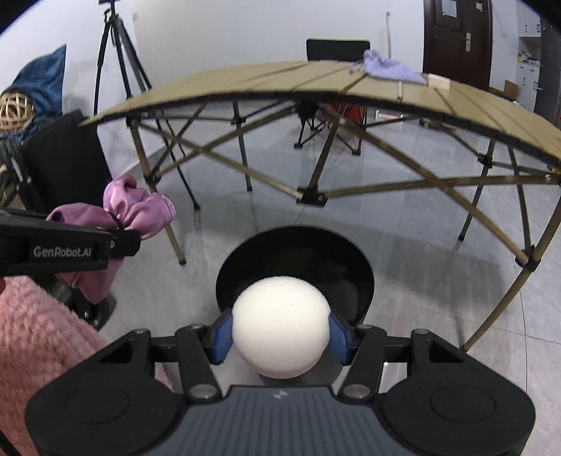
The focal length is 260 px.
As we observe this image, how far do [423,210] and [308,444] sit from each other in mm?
1010

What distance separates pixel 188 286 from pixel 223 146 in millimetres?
1039

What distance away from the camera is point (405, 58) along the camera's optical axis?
127.2 cm

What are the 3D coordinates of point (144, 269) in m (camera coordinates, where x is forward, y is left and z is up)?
(0.781, 0.453, -0.050)

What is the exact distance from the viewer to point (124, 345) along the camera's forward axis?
0.076 meters

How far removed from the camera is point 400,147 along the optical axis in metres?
1.293

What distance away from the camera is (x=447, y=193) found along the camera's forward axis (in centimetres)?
29.4

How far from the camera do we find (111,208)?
6.56 inches

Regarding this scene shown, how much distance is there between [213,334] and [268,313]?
0.031 m

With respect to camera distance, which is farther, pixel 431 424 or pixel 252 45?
pixel 252 45

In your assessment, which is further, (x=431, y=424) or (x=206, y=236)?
(x=206, y=236)

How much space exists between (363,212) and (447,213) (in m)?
0.357

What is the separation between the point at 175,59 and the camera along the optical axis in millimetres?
1886

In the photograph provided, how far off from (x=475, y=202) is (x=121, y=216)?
876 millimetres

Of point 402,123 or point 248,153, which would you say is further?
point 402,123

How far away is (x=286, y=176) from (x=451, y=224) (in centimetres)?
70.9

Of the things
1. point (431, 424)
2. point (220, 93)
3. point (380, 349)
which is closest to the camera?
point (431, 424)

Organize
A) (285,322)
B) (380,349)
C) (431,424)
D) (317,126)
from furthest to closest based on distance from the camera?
(317,126) > (285,322) > (380,349) > (431,424)

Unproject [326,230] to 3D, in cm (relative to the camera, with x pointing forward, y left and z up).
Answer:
(41.6, -7.2, 3.7)

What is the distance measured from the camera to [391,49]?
126.8cm

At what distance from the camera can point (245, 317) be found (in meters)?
0.128

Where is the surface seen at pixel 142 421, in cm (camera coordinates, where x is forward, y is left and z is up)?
(4.1, 3.0, -3.6)

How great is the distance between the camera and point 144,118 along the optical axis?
0.464m
